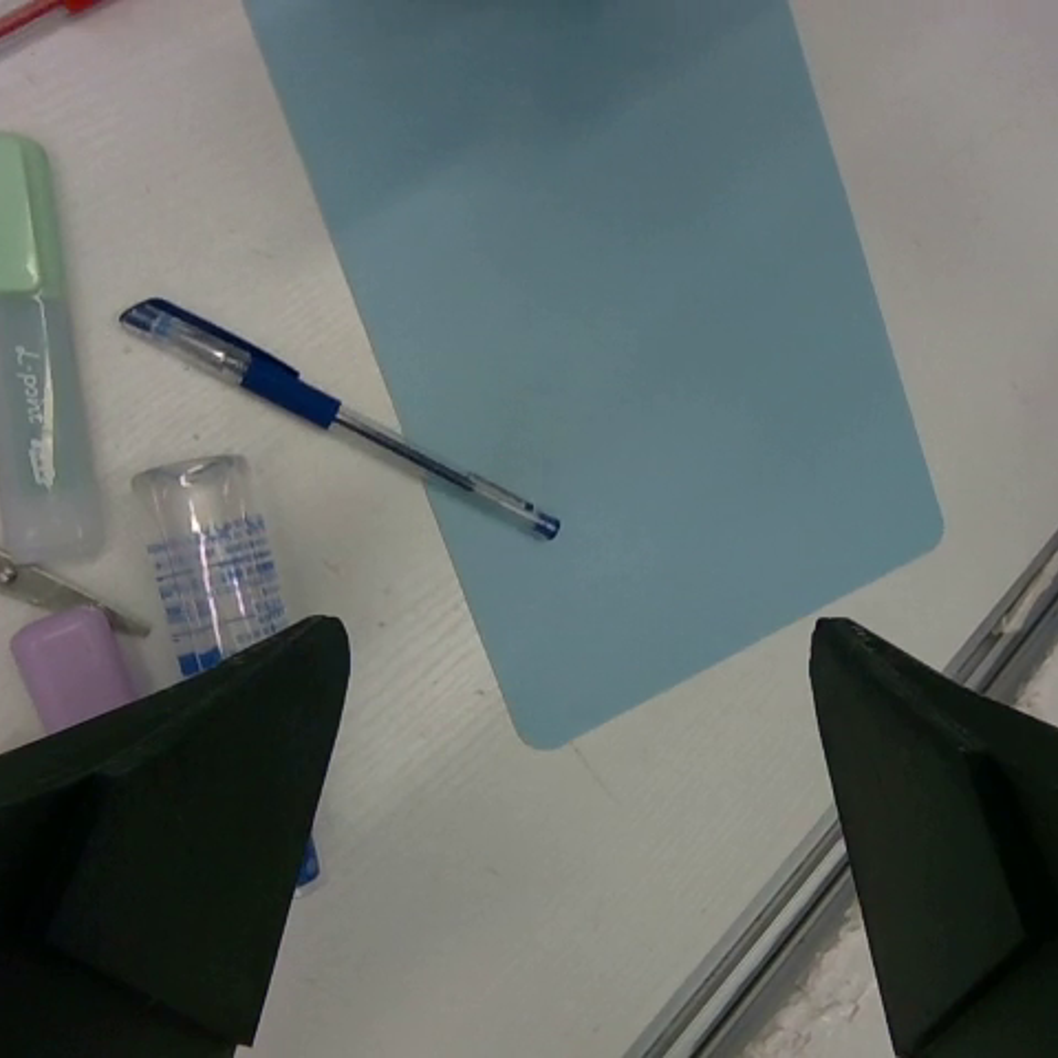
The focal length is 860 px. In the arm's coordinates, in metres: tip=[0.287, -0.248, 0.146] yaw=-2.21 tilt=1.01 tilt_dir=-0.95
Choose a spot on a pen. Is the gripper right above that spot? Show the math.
Pen: pixel (166, 325)
Spot straight below the gripper: (397, 610)
Error right in the picture ≈ -0.070 m
Error up in the picture ≈ 0.086 m
Picture right, in the arm's axes = (cos(yaw), sin(yaw)) = (cos(-2.21), sin(-2.21)) = (-0.597, -0.803)
Picture up, in the arm's axes = (-sin(yaw), cos(yaw)) = (0.803, -0.597)
Move = error right · picture right + error up · picture up = -0.070 · (-0.597, -0.803) + 0.086 · (0.803, -0.597) = (0.111, 0.005) m
Goal = tip + move = (0.287, -0.248) + (0.111, 0.005) = (0.398, -0.243) m
Length of the move = √(0.111² + 0.005²) = 0.111 m
Lined up (within 0.02 m)? 0.111 ≥ 0.02, so no
